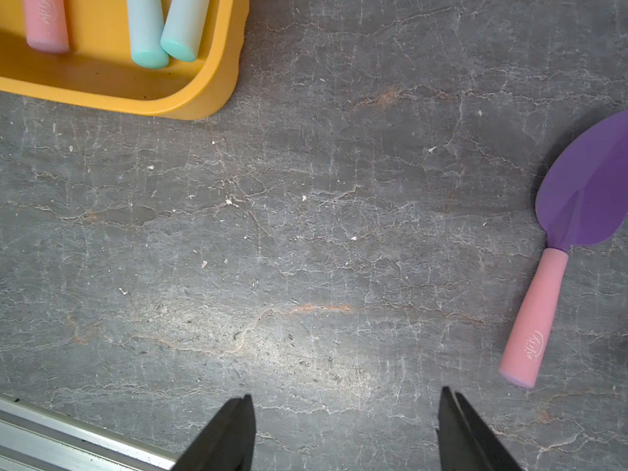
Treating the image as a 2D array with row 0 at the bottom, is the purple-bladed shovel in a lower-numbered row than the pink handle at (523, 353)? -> no
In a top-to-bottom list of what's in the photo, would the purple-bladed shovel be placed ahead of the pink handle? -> yes
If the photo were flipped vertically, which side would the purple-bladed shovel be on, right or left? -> right
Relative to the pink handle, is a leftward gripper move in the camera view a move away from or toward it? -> away from
